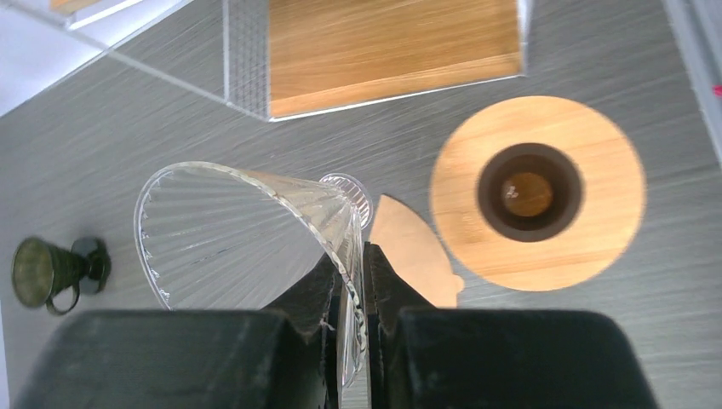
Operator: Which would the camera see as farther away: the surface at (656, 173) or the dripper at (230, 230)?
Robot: the surface at (656, 173)
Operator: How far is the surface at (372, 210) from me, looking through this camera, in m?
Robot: 0.415 m
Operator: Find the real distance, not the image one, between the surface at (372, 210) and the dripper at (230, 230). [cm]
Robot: 25.4 cm
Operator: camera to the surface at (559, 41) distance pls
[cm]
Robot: 34.7 cm
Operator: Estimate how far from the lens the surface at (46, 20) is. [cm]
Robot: 25.1 cm
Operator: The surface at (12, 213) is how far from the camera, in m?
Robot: 0.699 m
